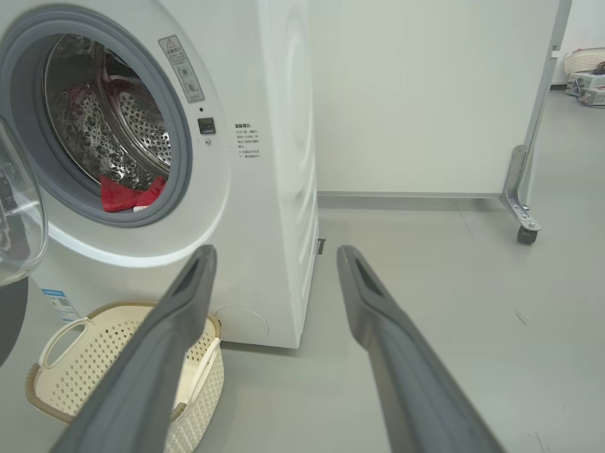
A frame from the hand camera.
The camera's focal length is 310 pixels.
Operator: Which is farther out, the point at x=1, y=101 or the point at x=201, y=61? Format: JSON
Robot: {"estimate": "point at x=1, y=101"}
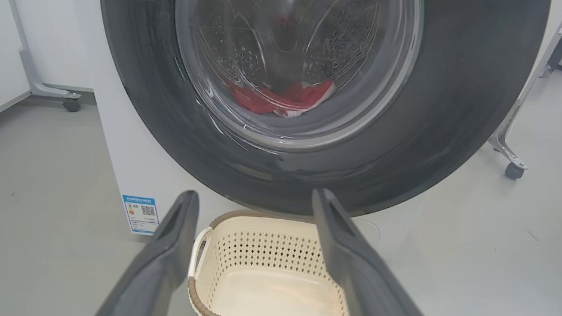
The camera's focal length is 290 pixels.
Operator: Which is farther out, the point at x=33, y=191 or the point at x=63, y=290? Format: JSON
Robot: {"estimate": "point at x=33, y=191"}
